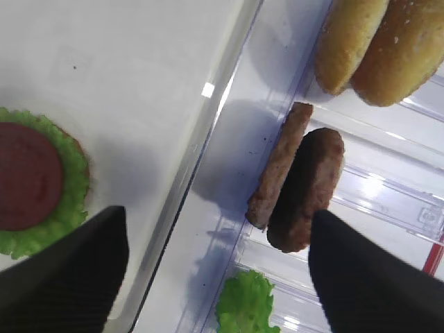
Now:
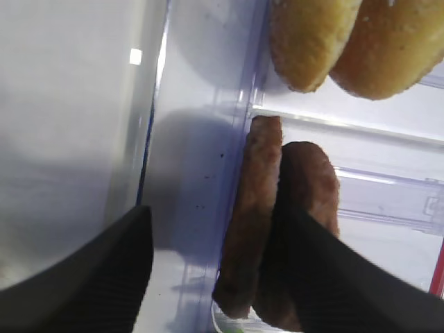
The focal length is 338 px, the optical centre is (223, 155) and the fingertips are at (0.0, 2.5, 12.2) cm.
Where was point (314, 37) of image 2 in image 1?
[343, 52]
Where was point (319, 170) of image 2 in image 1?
[334, 139]
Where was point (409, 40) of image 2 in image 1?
[405, 65]
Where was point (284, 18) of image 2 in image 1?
[326, 40]
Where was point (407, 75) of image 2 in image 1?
[402, 89]
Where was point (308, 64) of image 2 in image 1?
[337, 70]
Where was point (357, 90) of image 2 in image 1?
[369, 97]
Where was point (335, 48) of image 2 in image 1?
[355, 61]
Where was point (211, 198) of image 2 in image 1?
[250, 169]
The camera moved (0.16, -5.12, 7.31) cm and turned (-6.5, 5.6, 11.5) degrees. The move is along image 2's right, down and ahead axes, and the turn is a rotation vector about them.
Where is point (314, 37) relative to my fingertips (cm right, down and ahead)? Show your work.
Same point in image 1: (343, 52)
Lens distortion: small
Corrected for the turn = (343, 52) rotated by (6.5, -5.6, -11.5) degrees = (285, -7)
Shift in y = -7 − 37 = -44 px
Pixels from centre = -7 − 155 = -162 px
Depth = (focal length × move down − pixels from centre × move ahead) / shift = (338 × (-5.12) − (-162) × 7.31) / (-44) = (-1730.56 − (-1184.22)) / (-44) = -546.34 / (-44) = 12.4 cm
Right of the camera = (x − centre x) × depth / focal length = (314 − 223) × 12.4 / 338 = 3.3 cm
Down from the camera = (y − centre y) × depth / focal length = (37 − 155) × 12.4 / 338 = -4.3 cm
From the fingertips = (right, down, depth) − fingertips = (3.3, -4.3, 12.4) − (0.0, 2.5, 12.2) = (3.3, -6.8, 0.2) cm
Is that point where the fingertips would close? no
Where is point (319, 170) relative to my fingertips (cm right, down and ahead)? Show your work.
Same point in image 1: (334, 139)
Lens distortion: small
Corrected for the turn = (334, 139) rotated by (6.5, -5.6, -11.5) degrees = (291, 83)
Shift in y = 83 − 170 = -87 px
Pixels from centre = 83 − 155 = -72 px
Depth = (focal length × move down − pixels from centre × move ahead) / shift = (338 × (-5.12) − (-72) × 7.31) / (-87) = (-1730.56 − (-526.32)) / (-87) = -1204.24 / (-87) = 13.8 cm
Right of the camera = (x − centre x) × depth / focal length = (319 − 223) × 13.8 / 338 = 3.9 cm
Down from the camera = (y − centre y) × depth / focal length = (170 − 155) × 13.8 / 338 = 0.6 cm
From the fingertips = (right, down, depth) − fingertips = (3.9, 0.6, 13.8) − (0.0, 2.5, 12.2) = (3.9, -1.9, 1.6) cm
Is that point where the fingertips would close? no
